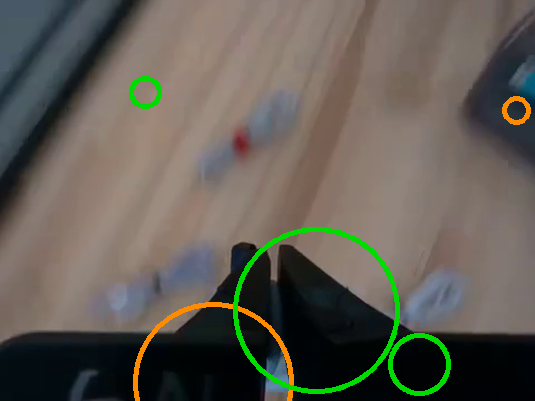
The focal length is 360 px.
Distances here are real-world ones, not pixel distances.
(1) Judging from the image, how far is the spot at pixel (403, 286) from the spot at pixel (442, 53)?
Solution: Around 25.7 centimeters
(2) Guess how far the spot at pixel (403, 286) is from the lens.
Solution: Around 31.7 centimeters
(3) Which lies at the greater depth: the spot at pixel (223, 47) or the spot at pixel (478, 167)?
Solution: The spot at pixel (223, 47)
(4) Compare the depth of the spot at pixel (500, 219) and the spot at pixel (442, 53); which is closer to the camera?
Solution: The spot at pixel (500, 219)
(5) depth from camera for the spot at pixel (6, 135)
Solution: Around 37.3 centimeters
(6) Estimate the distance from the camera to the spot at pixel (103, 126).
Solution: Around 37.9 centimeters
